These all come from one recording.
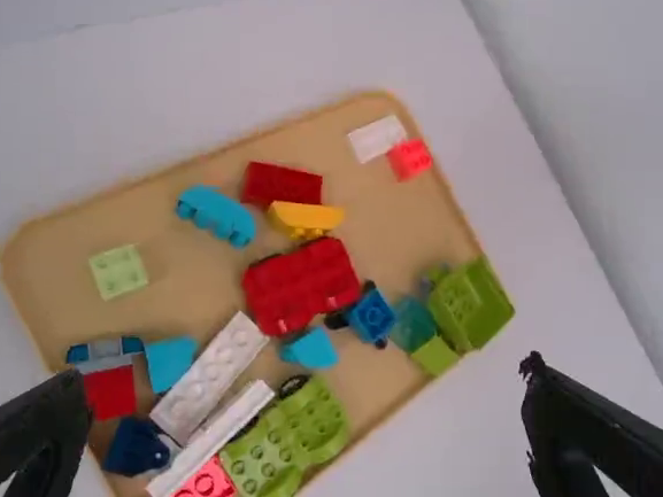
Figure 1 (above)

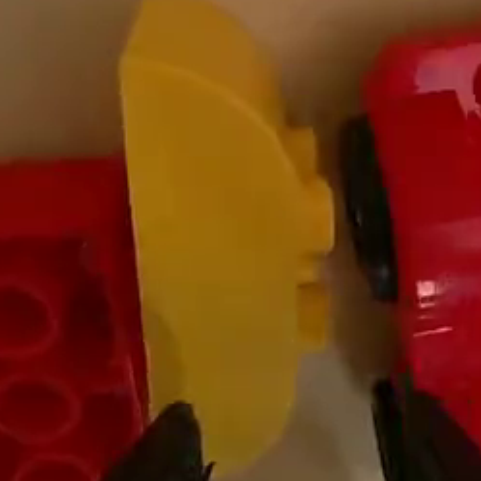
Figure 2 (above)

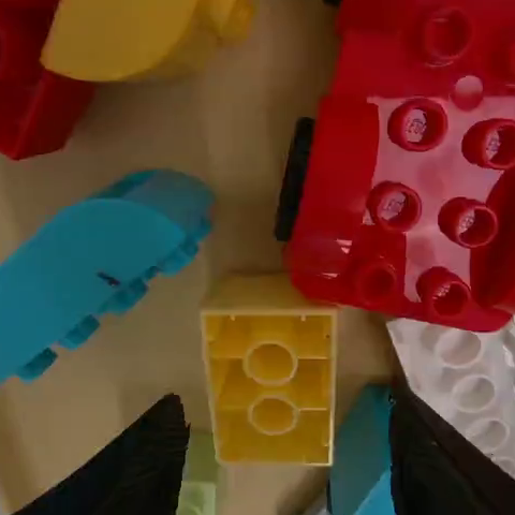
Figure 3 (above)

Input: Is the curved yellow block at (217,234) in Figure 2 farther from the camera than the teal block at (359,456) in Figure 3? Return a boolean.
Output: false
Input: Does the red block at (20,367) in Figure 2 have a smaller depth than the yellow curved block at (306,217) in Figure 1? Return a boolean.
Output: true
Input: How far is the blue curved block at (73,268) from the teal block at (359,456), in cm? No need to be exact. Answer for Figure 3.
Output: about 9 cm
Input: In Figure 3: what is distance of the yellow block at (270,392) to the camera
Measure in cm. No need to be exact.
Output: about 11 cm
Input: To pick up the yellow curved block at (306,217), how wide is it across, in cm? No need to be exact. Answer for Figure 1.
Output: about 3 cm
